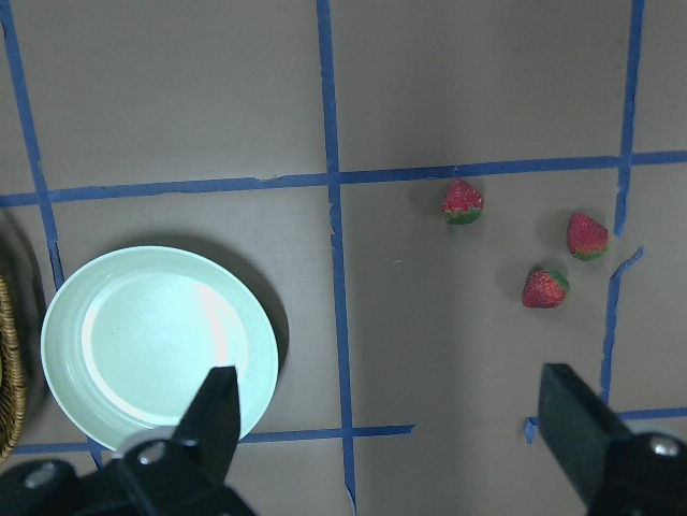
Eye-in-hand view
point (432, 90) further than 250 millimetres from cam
yes
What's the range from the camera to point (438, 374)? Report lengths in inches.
about 17.8 inches
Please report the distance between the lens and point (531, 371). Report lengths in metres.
about 0.453 metres
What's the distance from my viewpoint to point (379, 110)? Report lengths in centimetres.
about 39.3 centimetres
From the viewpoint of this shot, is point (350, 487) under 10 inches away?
no
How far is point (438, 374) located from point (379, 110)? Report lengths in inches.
about 9.3 inches
